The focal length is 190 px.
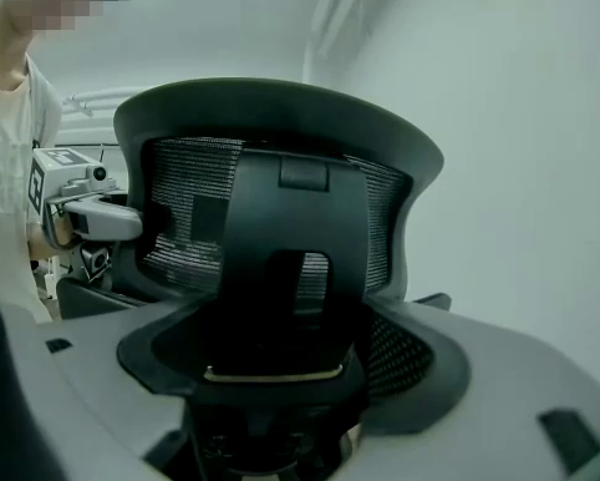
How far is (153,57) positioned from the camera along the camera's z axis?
104.6cm

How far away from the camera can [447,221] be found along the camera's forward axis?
2.280ft

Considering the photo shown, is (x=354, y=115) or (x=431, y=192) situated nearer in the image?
(x=354, y=115)

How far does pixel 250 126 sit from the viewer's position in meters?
0.096

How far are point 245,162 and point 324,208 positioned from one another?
47mm

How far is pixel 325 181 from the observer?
0.314ft

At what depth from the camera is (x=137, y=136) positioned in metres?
0.094

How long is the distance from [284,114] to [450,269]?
0.876 metres

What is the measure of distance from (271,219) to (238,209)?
0.057 ft

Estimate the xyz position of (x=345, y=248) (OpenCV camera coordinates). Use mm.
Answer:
(24, 4, 99)

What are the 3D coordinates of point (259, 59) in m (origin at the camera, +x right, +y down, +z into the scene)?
(-0.391, -1.902, 1.397)

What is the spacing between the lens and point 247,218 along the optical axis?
0.089 metres

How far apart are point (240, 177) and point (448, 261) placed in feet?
2.911

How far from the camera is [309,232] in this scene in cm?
9.6

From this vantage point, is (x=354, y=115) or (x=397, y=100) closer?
(x=354, y=115)

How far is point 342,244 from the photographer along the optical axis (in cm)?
9.8

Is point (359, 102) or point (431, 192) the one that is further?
point (431, 192)

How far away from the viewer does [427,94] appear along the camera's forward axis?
689mm

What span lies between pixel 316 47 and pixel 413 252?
207.0 centimetres

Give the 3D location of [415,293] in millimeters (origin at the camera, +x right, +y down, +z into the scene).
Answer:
(550, 265, 847)
